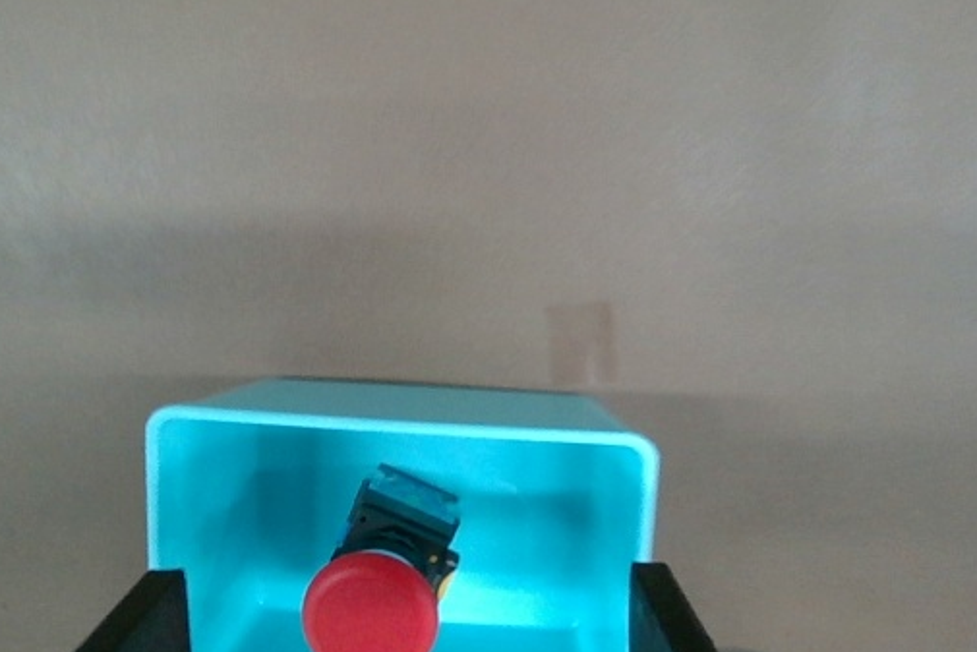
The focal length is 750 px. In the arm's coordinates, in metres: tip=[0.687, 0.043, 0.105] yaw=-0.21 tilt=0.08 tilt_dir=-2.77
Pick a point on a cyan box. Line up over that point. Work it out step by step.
Cyan box: at (397, 407)
Going straight down, the gripper lands at: (454, 423)
Gap right in the image ≈ -0.015 m
Gap up in the image ≈ 0.017 m
Image right, in the arm's axes = (cos(yaw), sin(yaw)) = (cos(-0.21), sin(-0.21)) = (0.978, -0.208)
Image up, in the arm's axes = (-sin(yaw), cos(yaw)) = (0.208, 0.978)
Move = gap right × image right + gap up × image up = -0.015 × (0.978, -0.208) + 0.017 × (0.208, 0.978) = (-0.011, 0.020) m
New position = tip + move = (0.687, 0.043) + (-0.011, 0.020) = (0.676, 0.063) m
Length of the move = √((-0.011)² + 0.020²) = 0.023 m
Lined up before moving (within 0.02 m)? 0.023 ≥ 0.02, so no
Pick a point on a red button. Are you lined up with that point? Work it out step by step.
Red button: at (368, 618)
Going straight down, the gripper lands at: (454, 423)
Gap right in the image ≈ -0.020 m
Gap up in the image ≈ -0.035 m
Image right, in the arm's axes = (cos(yaw), sin(yaw)) = (cos(-0.21), sin(-0.21)) = (0.978, -0.208)
Image up, in the arm's axes = (-sin(yaw), cos(yaw)) = (0.208, 0.978)
Move = gap right × image right + gap up × image up = -0.020 × (0.978, -0.208) + (-0.035) × (0.208, 0.978) = (-0.027, -0.030) m
New position = tip + move = (0.687, 0.043) + (-0.027, -0.030) = (0.660, 0.013) m
Length of the move = √((-0.027)² + (-0.030)²) = 0.040 m
Lined up (within 0.02 m)? 0.040 ≥ 0.02, so no
